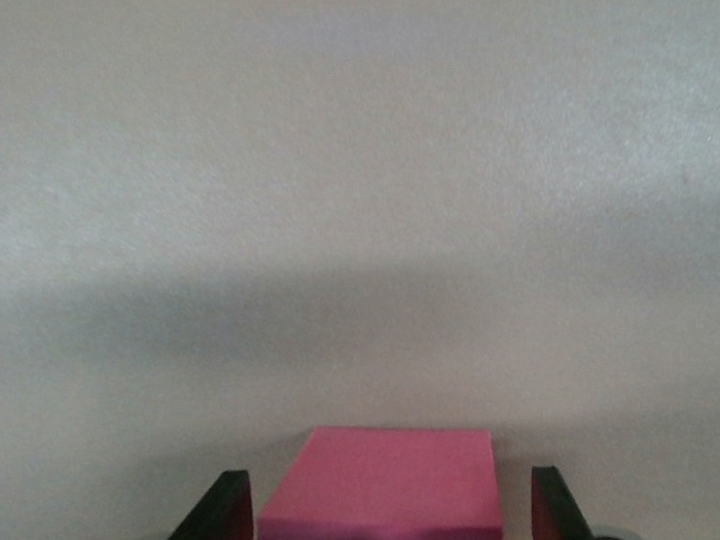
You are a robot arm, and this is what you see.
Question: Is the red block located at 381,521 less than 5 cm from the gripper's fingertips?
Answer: Yes.

